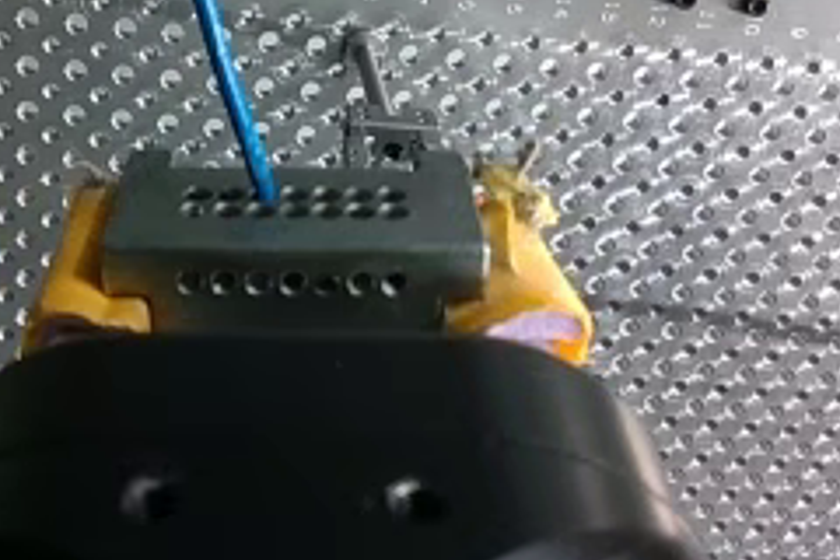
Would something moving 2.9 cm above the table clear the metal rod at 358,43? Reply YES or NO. NO
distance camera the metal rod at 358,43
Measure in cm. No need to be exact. approximately 43 cm
